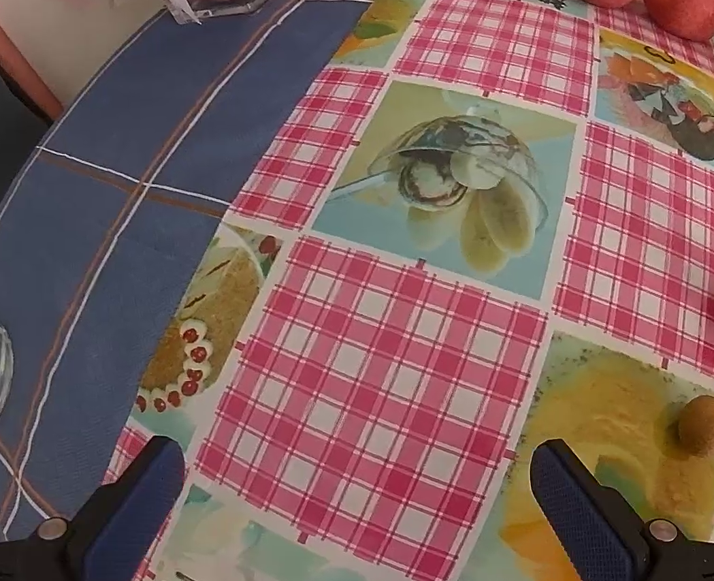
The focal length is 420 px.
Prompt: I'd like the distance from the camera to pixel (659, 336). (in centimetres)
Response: 15.0

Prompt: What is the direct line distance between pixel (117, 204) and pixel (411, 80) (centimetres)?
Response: 20.4

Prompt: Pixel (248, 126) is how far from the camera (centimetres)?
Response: 24.2

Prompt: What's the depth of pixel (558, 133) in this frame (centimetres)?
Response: 19.7

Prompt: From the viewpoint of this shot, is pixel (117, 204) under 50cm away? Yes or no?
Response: yes

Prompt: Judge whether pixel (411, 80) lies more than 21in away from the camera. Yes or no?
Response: no

